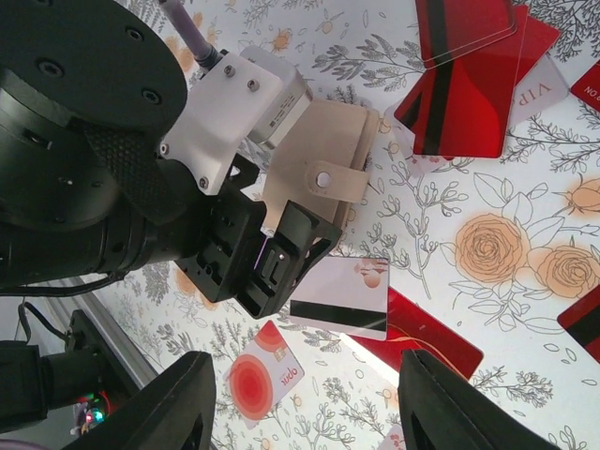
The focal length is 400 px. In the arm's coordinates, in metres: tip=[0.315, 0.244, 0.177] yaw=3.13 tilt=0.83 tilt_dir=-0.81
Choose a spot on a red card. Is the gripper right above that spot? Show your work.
Red card: pixel (416, 332)
Going straight down, the gripper lands at: (499, 313)
Error right in the image ≈ -0.050 m
Error up in the image ≈ -0.014 m
Image right, in the arm's axes = (cos(yaw), sin(yaw)) = (cos(3.13), sin(3.13)) = (-1.000, 0.012)
Image up, in the arm's axes = (-sin(yaw), cos(yaw)) = (-0.012, -1.000)
Move = error right × image right + error up × image up = -0.050 × (-1.000, 0.012) + (-0.014) × (-0.012, -1.000) = (0.050, 0.013) m
New position = tip + move = (0.315, 0.244) + (0.050, 0.013) = (0.365, 0.257) m
Distance to move = √(0.050² + 0.013²) = 0.052 m
Lined up (within 0.02 m)? 0.052 ≥ 0.02, so no
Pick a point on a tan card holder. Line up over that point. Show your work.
Tan card holder: pixel (317, 177)
Going straight down, the gripper lands at: (499, 313)
Error right in the image ≈ -0.103 m
Error up in the image ≈ 0.089 m
Image right, in the arm's axes = (cos(yaw), sin(yaw)) = (cos(3.13), sin(3.13)) = (-1.000, 0.012)
Image up, in the arm's axes = (-sin(yaw), cos(yaw)) = (-0.012, -1.000)
Move = error right × image right + error up × image up = -0.103 × (-1.000, 0.012) + 0.089 × (-0.012, -1.000) = (0.102, -0.090) m
New position = tip + move = (0.315, 0.244) + (0.102, -0.090) = (0.417, 0.154) m
Distance to move = √(0.102² + (-0.090)²) = 0.136 m
Lined up before moving (within 0.02 m)? 0.136 ≥ 0.02, so no
